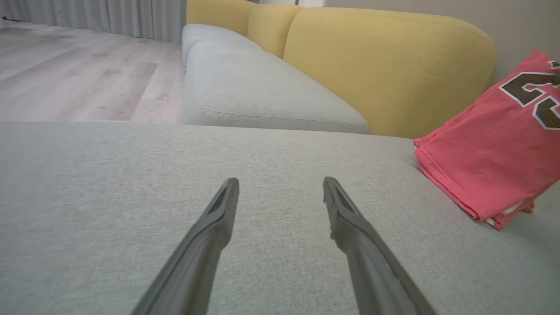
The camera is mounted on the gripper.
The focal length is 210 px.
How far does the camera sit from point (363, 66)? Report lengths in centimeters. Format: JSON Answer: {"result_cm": 78.9}
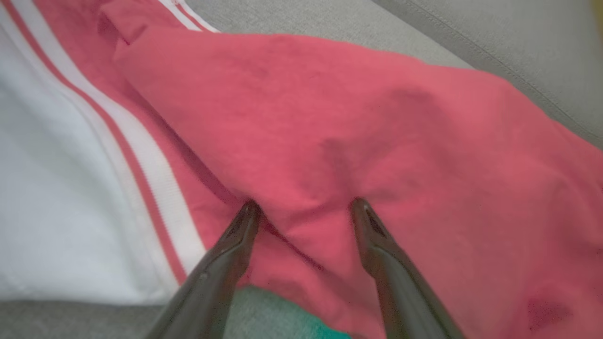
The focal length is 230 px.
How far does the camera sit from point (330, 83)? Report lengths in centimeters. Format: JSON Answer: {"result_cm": 9.7}
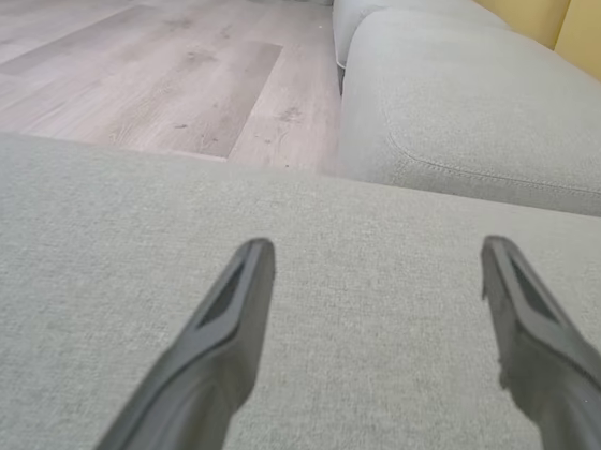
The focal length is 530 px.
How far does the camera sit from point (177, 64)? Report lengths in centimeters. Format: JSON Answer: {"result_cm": 184.2}
